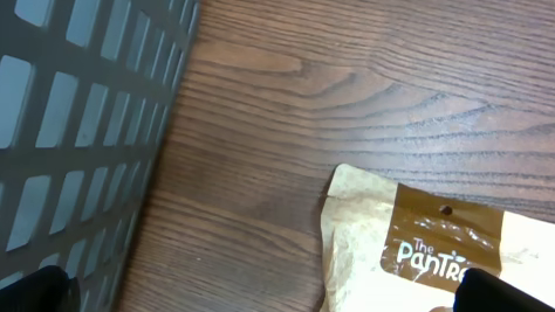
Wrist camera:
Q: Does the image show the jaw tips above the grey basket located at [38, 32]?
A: no
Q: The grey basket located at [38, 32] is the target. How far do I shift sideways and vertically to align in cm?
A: left: 6.3 cm, up: 5.6 cm
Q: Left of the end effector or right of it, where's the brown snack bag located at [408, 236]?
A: right
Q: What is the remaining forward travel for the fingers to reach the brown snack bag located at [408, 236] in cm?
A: approx. 12.4 cm
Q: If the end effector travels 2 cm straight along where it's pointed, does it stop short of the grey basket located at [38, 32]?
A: yes
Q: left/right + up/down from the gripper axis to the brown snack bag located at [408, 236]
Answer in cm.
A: right: 9.9 cm, down: 8.1 cm
